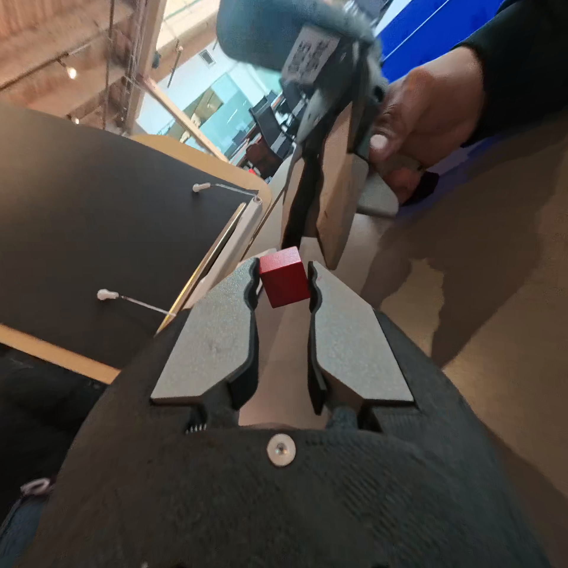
So how far away from us is the point at 112,314 in this picture?
(a) 24 cm
(b) 11 cm
a
The point at 351,22 — depth?
(a) 17 cm
(b) 25 cm
(c) 11 cm
a
What's the length of the vector from the point at 356,108 to the point at 89,162?
(a) 68 cm
(b) 37 cm
b
dist the point at 327,9 to the point at 351,22?
(a) 2 cm
(b) 1 cm
a
Is the point at 356,108 out past 25 cm from the camera?
(a) No
(b) Yes
a
